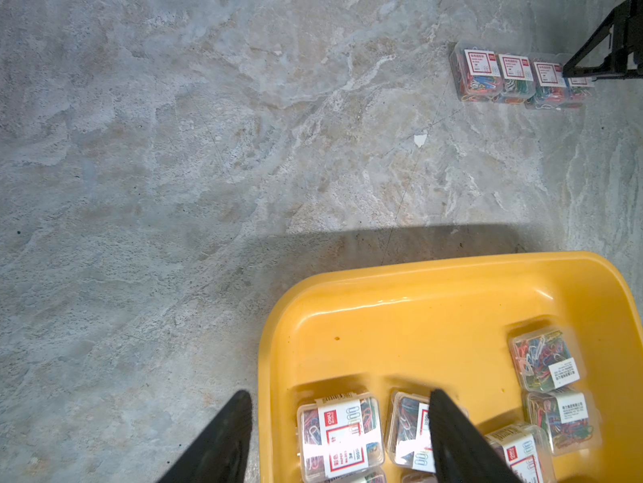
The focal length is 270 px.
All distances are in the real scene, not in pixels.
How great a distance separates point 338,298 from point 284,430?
111mm

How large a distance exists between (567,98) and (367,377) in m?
0.447

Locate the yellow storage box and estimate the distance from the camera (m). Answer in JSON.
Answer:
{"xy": [439, 318], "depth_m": 0.272}

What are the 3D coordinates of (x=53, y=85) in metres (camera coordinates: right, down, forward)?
(-0.241, -0.132, 0.264)

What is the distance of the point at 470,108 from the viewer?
0.351 metres

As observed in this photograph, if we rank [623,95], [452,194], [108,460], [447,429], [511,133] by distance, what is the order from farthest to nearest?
[623,95], [511,133], [452,194], [108,460], [447,429]

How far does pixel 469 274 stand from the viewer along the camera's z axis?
24.4cm

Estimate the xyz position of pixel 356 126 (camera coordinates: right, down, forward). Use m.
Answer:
(0.042, -0.123, 0.312)

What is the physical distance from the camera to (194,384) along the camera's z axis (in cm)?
22.9

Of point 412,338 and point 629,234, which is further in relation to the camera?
point 629,234

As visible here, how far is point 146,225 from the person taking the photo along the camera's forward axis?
25.1cm

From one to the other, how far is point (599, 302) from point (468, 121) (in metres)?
0.242

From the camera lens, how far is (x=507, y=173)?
338 millimetres

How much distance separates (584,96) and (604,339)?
32.2 cm

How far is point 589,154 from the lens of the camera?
1.224 feet

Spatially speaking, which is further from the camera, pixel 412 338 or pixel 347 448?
pixel 412 338

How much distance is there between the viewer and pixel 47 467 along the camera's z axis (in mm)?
202

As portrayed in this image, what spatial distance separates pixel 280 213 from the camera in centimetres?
27.4
